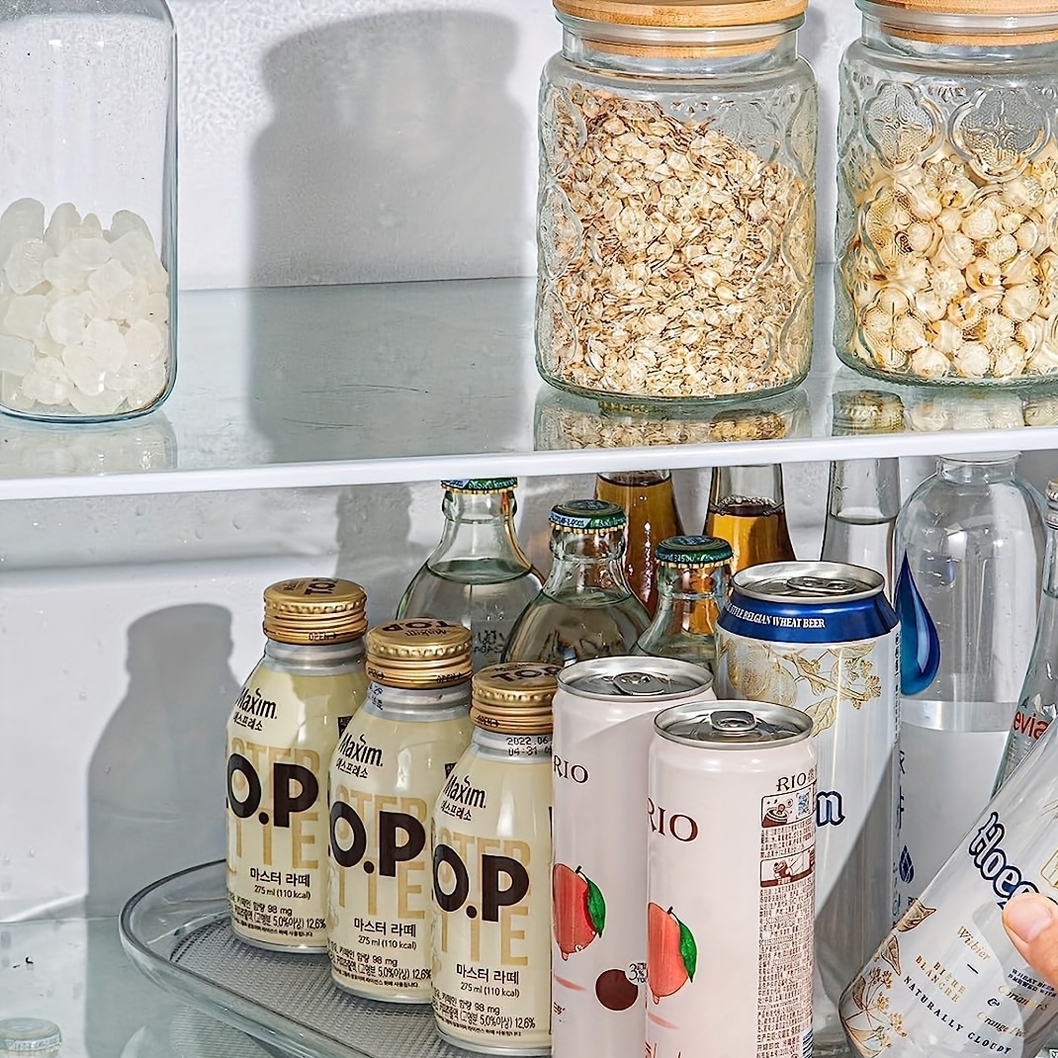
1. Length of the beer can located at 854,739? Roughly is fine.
Physically, the beer can located at 854,739 is about 7 inches in length.
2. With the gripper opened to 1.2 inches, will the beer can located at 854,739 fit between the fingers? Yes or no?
no
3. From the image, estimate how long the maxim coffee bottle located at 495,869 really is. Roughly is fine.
The length of the maxim coffee bottle located at 495,869 is about 5 inches.
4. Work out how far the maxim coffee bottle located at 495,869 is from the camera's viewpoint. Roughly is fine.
Looking through the camera, the maxim coffee bottle located at 495,869 is about 47 inches away.
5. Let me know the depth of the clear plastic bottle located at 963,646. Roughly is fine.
Seen from the camera, the clear plastic bottle located at 963,646 lies at a depth of 50 inches.
